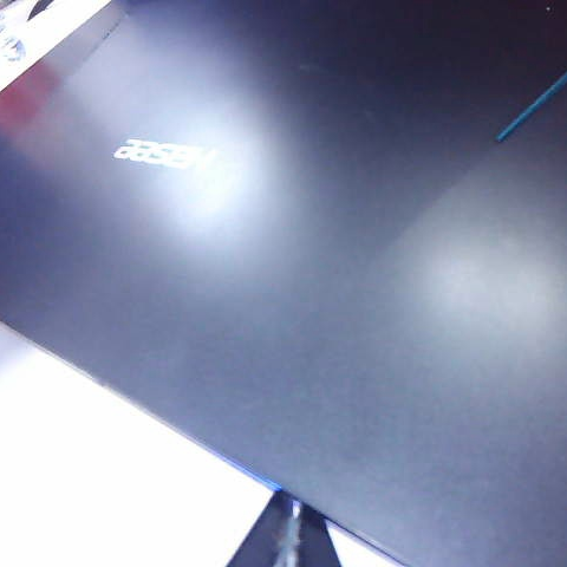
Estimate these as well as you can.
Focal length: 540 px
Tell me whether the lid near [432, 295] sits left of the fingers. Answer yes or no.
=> no
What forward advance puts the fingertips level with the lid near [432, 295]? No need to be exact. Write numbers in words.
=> three centimetres
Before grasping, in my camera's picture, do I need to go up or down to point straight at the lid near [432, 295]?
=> up
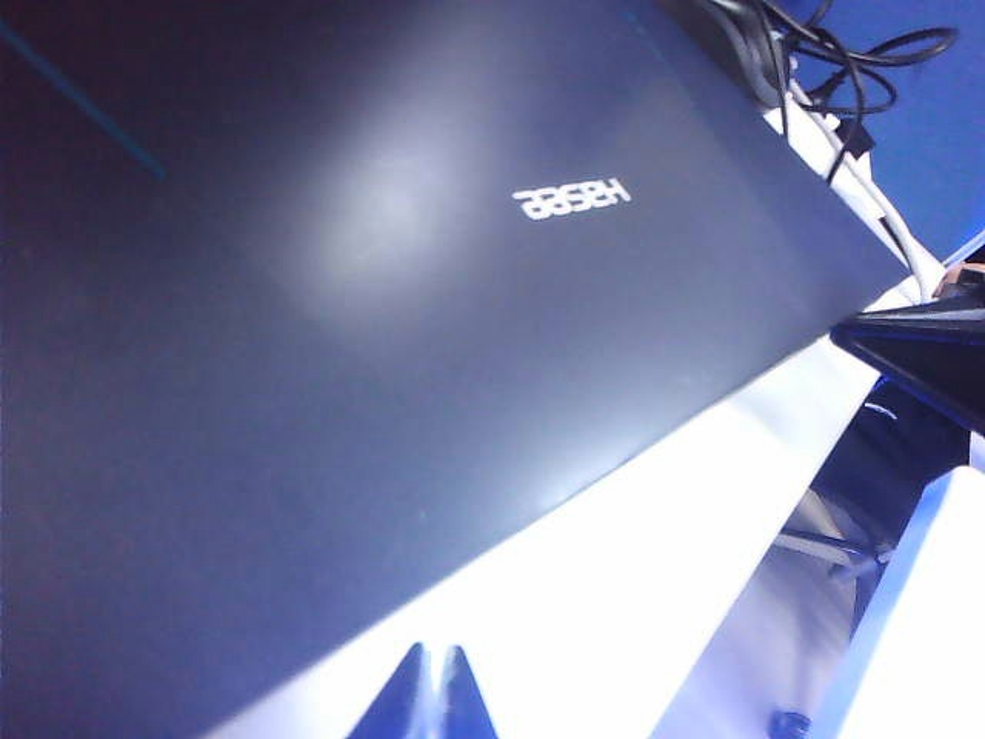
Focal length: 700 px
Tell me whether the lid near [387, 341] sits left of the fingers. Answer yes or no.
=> yes
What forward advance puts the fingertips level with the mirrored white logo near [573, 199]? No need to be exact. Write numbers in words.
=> fourteen centimetres
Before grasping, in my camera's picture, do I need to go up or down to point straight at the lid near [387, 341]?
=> up
